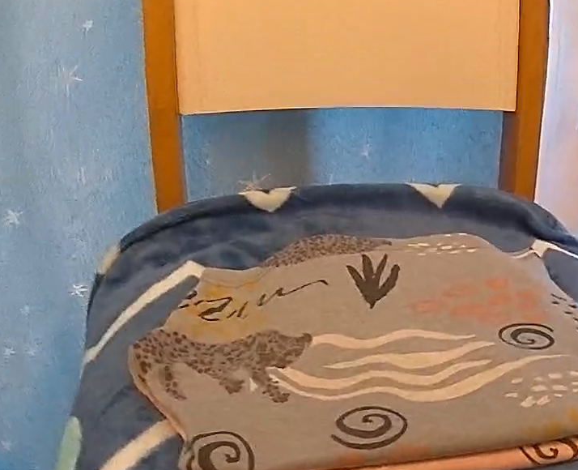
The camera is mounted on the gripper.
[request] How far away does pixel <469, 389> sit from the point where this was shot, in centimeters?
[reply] 30.2 centimetres
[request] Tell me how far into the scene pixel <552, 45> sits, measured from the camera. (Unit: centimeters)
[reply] 62.6 centimetres
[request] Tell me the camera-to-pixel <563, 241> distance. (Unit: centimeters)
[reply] 53.0 centimetres
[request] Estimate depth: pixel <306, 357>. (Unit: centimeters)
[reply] 32.9 centimetres
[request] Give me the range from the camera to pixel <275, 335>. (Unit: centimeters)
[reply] 35.0 centimetres
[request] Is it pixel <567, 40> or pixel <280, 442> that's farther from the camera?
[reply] pixel <567, 40>
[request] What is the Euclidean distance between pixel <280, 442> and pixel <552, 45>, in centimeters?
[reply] 56.2 centimetres
